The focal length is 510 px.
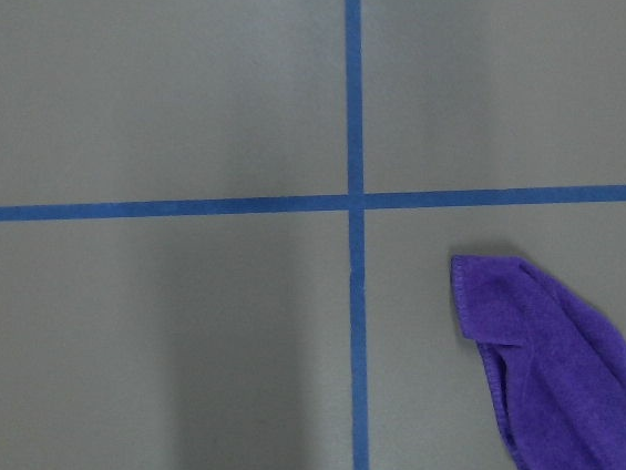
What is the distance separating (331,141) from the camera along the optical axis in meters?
0.325

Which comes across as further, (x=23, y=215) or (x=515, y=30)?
(x=23, y=215)

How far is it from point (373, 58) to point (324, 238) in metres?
0.119

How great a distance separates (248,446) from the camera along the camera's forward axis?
330 mm

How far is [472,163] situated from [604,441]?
7.13 inches

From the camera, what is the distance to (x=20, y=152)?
0.342 meters

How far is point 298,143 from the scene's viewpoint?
12.87 inches

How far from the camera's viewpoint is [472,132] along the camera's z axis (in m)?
0.318

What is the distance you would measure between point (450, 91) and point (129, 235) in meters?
0.226

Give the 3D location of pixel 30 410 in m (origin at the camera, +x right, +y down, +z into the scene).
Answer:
(-0.188, 0.117, 0.342)

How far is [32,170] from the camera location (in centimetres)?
34.1

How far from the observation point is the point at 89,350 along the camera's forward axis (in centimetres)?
33.8

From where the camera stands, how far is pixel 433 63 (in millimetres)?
320

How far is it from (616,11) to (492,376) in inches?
9.30

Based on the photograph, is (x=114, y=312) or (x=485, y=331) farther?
(x=114, y=312)

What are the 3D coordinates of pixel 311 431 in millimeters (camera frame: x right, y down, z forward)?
(-1, 125, 326)

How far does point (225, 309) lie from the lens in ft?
1.086

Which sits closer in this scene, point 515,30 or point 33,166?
point 515,30

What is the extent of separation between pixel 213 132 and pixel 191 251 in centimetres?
7.8

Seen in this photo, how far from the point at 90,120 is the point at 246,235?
129mm

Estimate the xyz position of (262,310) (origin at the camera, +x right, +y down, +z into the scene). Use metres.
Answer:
(-0.033, 0.049, 0.329)
